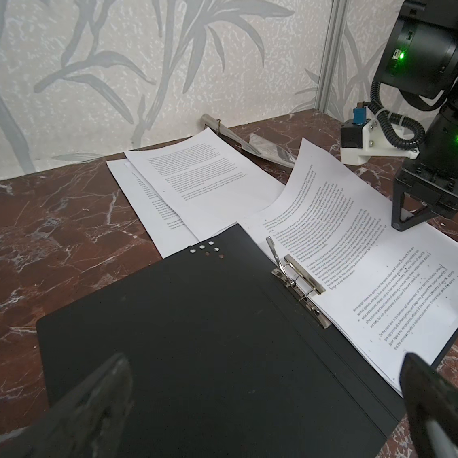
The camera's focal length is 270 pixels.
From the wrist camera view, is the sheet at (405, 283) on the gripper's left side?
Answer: no
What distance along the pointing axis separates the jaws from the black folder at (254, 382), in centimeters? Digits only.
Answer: 12
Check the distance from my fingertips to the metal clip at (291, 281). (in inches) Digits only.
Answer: 11
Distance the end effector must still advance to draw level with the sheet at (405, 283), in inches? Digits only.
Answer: 9
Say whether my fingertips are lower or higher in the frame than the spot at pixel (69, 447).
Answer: higher
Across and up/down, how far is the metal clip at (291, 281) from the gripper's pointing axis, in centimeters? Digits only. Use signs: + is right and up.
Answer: 4, -15
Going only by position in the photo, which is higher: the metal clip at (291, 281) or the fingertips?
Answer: the metal clip at (291, 281)
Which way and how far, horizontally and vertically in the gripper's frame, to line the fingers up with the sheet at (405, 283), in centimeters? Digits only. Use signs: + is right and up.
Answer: 20, -17
